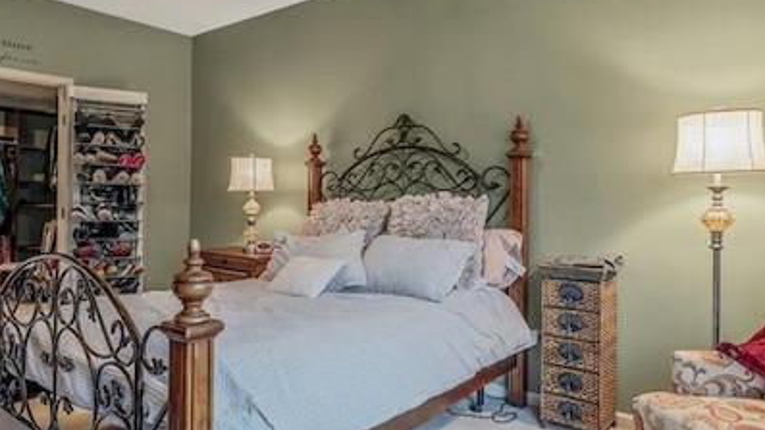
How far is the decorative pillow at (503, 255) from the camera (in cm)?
317.6
